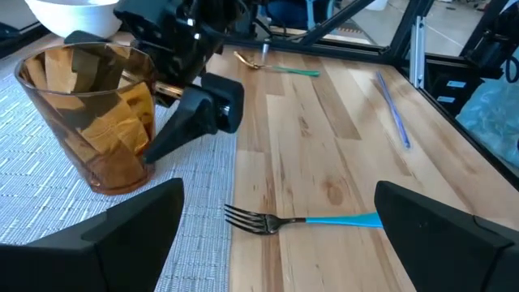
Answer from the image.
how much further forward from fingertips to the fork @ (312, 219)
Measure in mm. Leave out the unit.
118
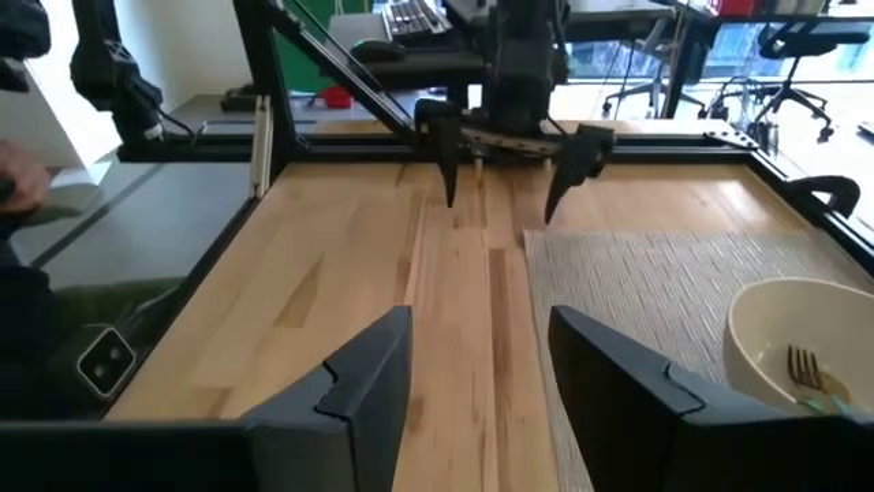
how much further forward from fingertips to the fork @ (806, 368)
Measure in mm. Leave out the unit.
205
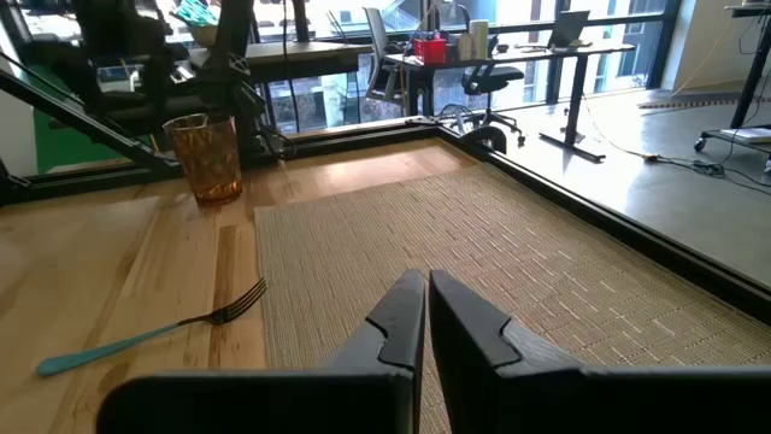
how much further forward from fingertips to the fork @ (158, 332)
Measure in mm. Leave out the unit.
172
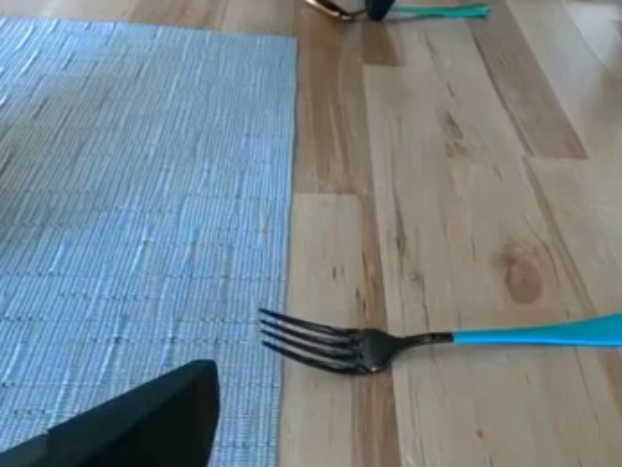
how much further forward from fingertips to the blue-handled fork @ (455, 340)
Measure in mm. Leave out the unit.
124
